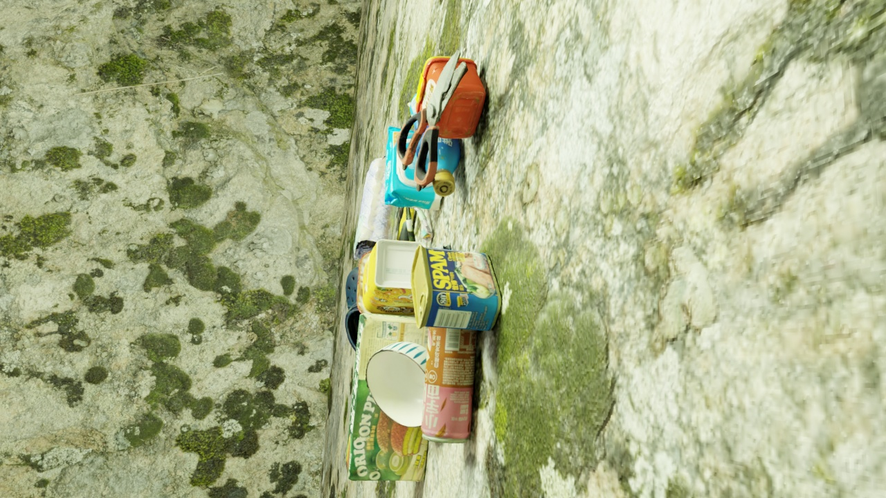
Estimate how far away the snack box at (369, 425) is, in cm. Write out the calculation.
Endpoints: (389, 315), (386, 480)
Real size ≈ 24.5 cm
Size in pixels = √((389 − 386)² + (480 − 315)²) = 165 px
Focal length ≈ 640 px
Distance from the camera = focal length × real size / size in pixels = 640 × 24.5 / 165 = 95.0 cm
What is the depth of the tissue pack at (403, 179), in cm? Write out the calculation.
Endpoints: (399, 128), (399, 207)
Real size ≈ 12.6 cm
Size in pixels = 207 − 128 = 79 px
Distance from the camera = focal length × real size / size in pixels = 640 × 12.6 / 79 = 102.1 cm
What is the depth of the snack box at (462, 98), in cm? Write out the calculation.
Endpoints: (448, 56), (448, 138)
Real size ≈ 10.8 cm
Size in pixels = 138 − 56 = 82 px
Distance from the camera = focal length × real size / size in pixels = 640 × 10.8 / 82 = 84.3 cm
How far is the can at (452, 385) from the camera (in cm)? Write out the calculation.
Endpoints: (453, 328), (445, 442)
Real size ≈ 13.3 cm
Size in pixels = √((453 − 445)² + (442 − 328)²) = 114 px
Distance from the camera = focal length × real size / size in pixels = 640 × 13.3 / 114 = 74.7 cm
